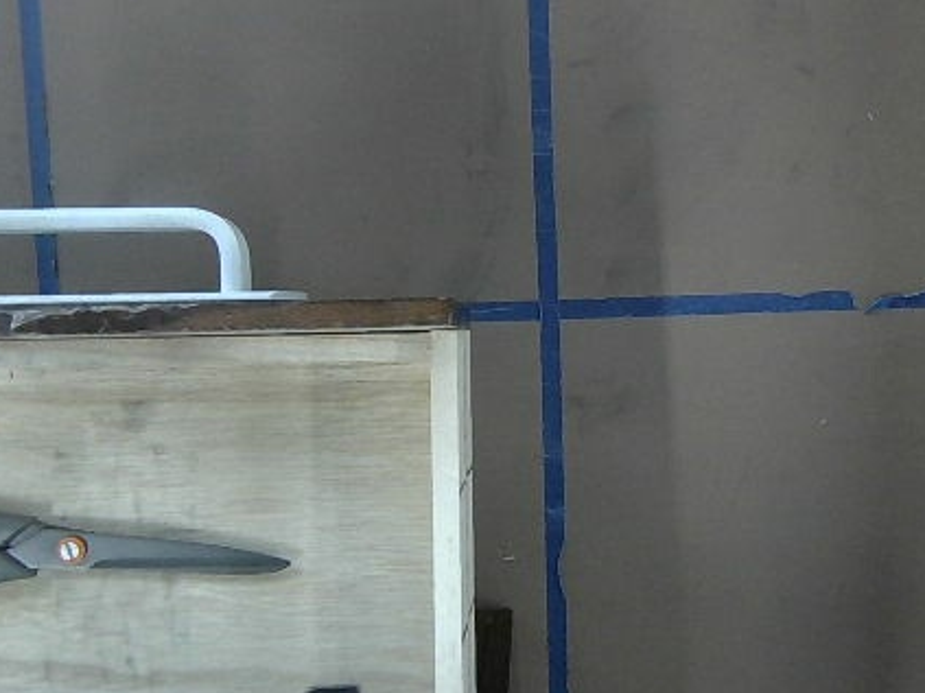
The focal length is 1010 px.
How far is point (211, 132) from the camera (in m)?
0.49
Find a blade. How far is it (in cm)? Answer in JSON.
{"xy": [51, 547], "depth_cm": 38.2}
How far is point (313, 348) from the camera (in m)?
0.39
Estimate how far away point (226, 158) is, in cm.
49.4
